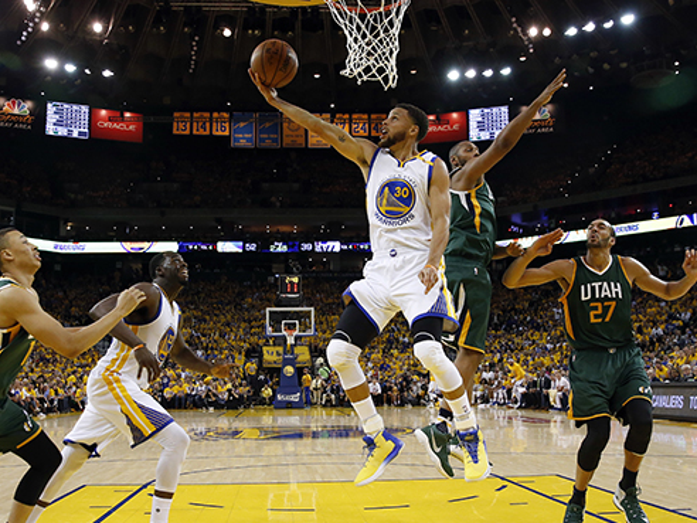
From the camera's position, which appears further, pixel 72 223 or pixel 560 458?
pixel 72 223

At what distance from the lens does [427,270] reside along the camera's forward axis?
3.80 meters

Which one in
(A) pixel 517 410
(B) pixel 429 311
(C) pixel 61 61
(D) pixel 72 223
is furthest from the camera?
(D) pixel 72 223

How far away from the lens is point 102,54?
2586cm

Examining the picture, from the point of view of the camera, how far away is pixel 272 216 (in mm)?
35495

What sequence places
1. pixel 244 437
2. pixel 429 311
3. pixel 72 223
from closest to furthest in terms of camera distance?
1. pixel 429 311
2. pixel 244 437
3. pixel 72 223

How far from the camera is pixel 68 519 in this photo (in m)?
4.75

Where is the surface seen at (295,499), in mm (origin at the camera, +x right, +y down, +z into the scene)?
(-494, 2192, 5646)

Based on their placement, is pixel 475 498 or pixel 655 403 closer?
pixel 475 498

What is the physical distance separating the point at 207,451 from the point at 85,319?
23.1 meters

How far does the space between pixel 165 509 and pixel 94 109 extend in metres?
30.8

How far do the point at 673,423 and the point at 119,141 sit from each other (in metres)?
28.3

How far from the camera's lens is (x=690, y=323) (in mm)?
25206

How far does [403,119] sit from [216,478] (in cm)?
471

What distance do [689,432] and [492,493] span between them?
7.92m

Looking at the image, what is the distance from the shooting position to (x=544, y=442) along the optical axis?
1072 centimetres

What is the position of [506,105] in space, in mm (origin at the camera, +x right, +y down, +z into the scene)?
(8074, -8034, 32600)

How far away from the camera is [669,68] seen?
89.5 ft

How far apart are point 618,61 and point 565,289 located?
26726mm

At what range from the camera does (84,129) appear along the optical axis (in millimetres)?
30191

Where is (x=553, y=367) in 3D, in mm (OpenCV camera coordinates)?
(7262, 3798, 22751)

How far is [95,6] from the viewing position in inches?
872

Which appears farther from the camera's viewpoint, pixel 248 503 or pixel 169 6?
pixel 169 6
